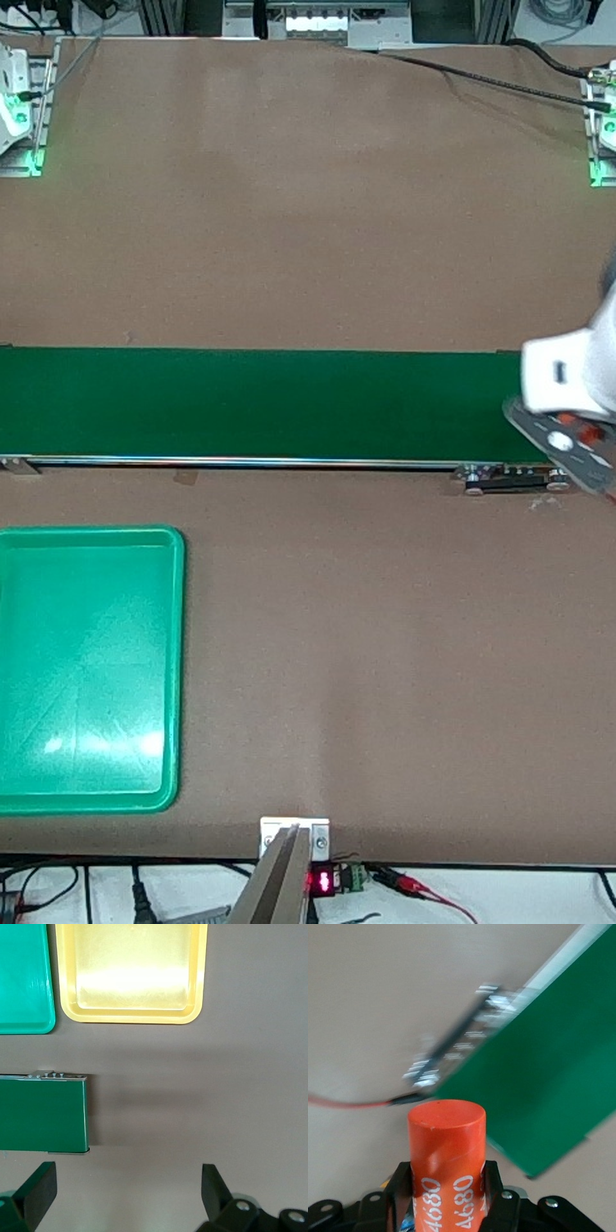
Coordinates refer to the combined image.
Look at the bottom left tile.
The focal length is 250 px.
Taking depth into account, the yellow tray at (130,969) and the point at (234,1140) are 426 mm apart.
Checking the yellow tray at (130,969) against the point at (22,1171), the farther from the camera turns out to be the point at (22,1171).
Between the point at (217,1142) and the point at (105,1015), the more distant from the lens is the point at (217,1142).
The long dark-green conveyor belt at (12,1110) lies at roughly 467 mm from the camera.
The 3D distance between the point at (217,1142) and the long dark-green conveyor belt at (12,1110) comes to 437 mm.
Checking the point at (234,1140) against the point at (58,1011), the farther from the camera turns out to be the point at (234,1140).
